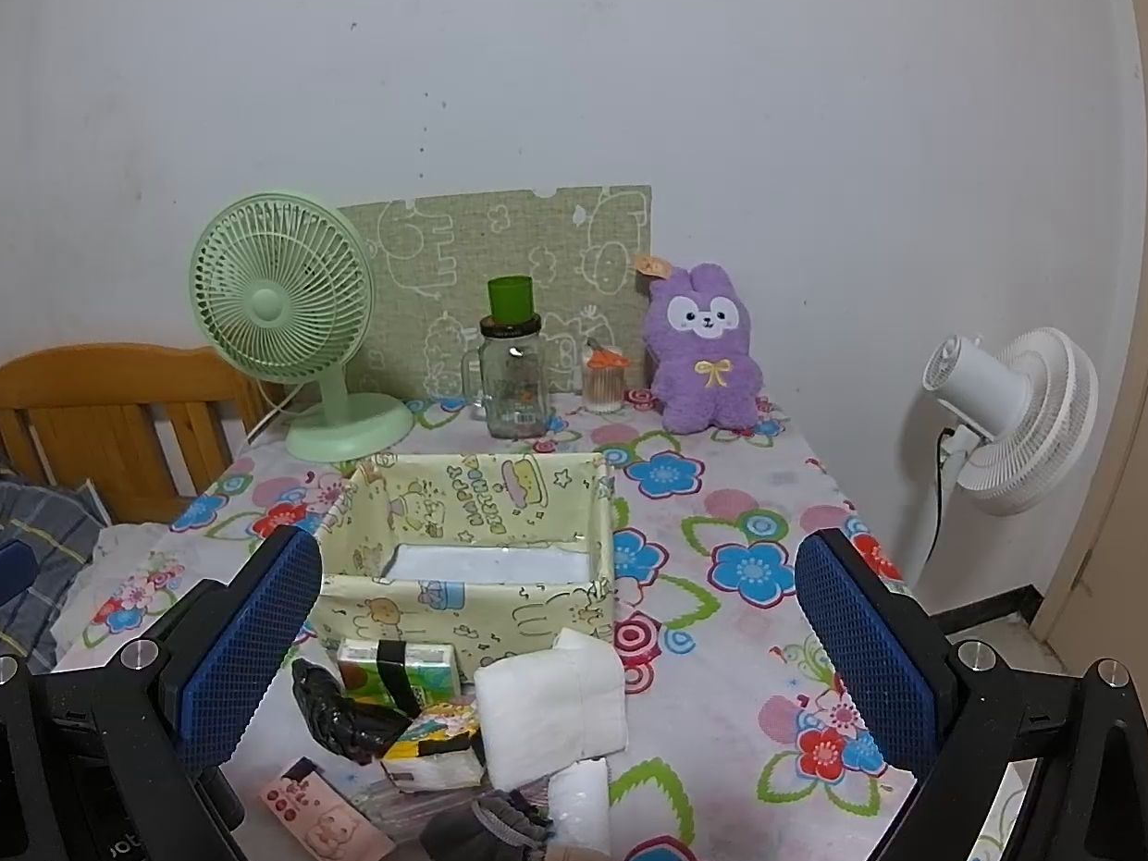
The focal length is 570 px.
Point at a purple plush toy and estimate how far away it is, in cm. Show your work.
Position in the image: (709, 380)
Endpoints: (654, 358), (748, 342)
Size in pixels = √((748 - 654)² + (358 - 342)²) = 95 px
Actual size ≈ 12.0 cm
Distance from the camera = focal length · actual size / size in pixels = 570 · 12.0 / 95 = 72.0 cm
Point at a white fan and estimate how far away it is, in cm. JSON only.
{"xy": [1027, 405], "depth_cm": 59.7}
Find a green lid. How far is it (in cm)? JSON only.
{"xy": [508, 292], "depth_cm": 63.8}
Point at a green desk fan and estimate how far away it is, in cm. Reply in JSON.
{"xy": [282, 276], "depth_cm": 53.0}
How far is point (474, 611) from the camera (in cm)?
30.8
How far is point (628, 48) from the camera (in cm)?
65.6
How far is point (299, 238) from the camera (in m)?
0.525
